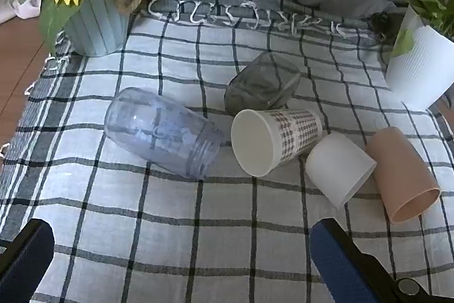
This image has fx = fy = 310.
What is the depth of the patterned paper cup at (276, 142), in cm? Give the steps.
Actual span: about 5.9 cm
Edges: (276, 110), (276, 166)
Span in the image = 166 - 110 = 56 px
Depth = focal length * actual span / span in the image = 310 * 5.9 / 56 = 32.7 cm
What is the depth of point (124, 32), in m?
0.48
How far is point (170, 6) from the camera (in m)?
0.54
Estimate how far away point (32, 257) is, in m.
0.09
